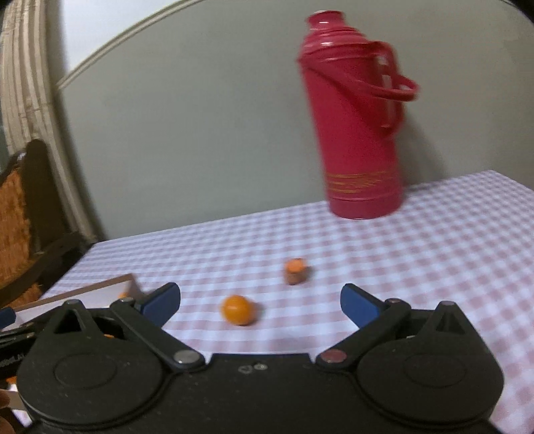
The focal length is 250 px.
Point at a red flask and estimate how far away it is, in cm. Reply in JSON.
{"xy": [357, 127], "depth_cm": 33.6}
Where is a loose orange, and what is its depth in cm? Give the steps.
Position in the image: (238, 309)
Edges: (221, 310), (255, 310)
Apparent size = 255 - 221 = 34 px
Real size: about 3.5 cm
Distance from the camera = focal length * real size / apparent size = 250 * 3.5 / 34 = 25.7 cm
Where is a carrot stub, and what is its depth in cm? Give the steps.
Position in the image: (295, 271)
Edges: (295, 258), (298, 284)
Apparent size = sqrt((298 - 295)^2 + (284 - 258)^2) = 26 px
Real size: about 3.1 cm
Distance from the camera = focal length * real size / apparent size = 250 * 3.1 / 26 = 29.8 cm
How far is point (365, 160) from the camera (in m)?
0.357
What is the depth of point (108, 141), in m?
0.570
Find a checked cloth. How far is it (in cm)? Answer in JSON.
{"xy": [434, 267], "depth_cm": 24.0}
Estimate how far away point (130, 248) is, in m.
0.541
